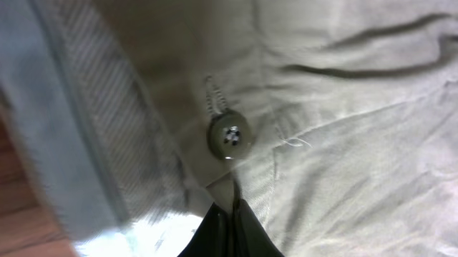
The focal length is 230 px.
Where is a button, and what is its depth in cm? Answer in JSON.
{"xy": [230, 135], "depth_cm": 10.4}
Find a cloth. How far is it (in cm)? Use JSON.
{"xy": [334, 71], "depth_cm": 12.2}
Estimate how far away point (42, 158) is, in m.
0.081
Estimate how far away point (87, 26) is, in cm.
7.3
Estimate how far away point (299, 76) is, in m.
0.114
